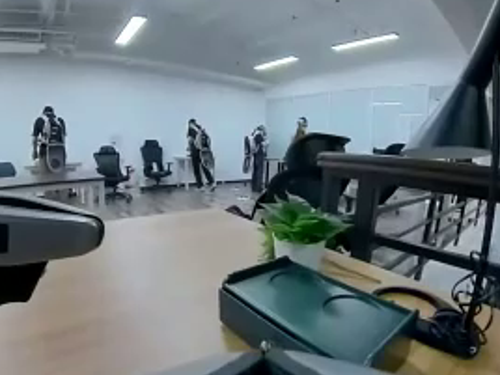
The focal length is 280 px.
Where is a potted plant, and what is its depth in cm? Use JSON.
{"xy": [295, 232], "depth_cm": 51.8}
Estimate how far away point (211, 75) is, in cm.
589.3
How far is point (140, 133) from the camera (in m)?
5.44
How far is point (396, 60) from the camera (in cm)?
503.1
